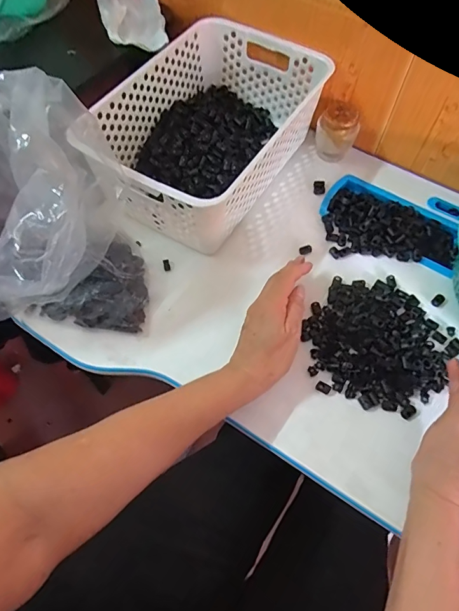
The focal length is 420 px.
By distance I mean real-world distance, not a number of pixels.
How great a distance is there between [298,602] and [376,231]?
438mm

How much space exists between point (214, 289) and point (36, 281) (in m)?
0.201

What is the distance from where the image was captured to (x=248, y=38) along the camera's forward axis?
612 mm

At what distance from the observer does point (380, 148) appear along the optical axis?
0.628 meters

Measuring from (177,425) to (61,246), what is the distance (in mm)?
193

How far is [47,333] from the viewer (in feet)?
1.570

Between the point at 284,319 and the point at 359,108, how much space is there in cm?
38.1

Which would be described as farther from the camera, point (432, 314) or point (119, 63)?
point (119, 63)

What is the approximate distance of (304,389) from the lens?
1.456ft

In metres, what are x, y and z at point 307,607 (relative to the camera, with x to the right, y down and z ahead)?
(0.080, 0.312, 0.429)

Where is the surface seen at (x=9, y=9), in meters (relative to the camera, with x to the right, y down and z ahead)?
(-0.305, -0.410, 0.576)

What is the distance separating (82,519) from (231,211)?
35.1 centimetres

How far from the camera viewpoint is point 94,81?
563 mm

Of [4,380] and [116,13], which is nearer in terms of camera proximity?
[116,13]

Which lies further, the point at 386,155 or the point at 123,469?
the point at 386,155

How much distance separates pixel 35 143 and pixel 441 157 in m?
0.519

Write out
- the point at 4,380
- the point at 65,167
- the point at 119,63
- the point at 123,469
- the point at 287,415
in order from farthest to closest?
the point at 4,380 > the point at 119,63 > the point at 287,415 > the point at 65,167 > the point at 123,469

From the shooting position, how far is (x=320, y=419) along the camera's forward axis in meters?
0.432

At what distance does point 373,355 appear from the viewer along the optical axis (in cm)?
44.4

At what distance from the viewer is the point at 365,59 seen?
551mm

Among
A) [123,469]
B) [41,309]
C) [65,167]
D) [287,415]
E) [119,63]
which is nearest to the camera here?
[123,469]

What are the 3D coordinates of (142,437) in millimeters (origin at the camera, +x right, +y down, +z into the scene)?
(-67, 102, 320)

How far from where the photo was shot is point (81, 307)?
0.459m
